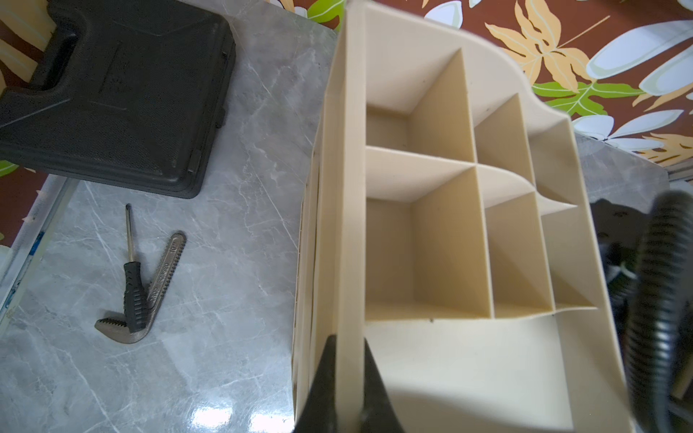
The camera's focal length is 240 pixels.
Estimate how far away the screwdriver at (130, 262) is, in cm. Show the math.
Physical span ~ 14.4 cm
Endpoints: (125, 205), (137, 331)
Span in the image = sqrt((137 - 125)**2 + (331 - 205)**2) = 127 px
Distance = focal length * physical span / span in the image = 240 * 14.4 / 127 = 27.2 cm
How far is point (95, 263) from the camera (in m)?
0.289
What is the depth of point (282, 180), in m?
0.363
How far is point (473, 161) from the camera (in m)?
0.123
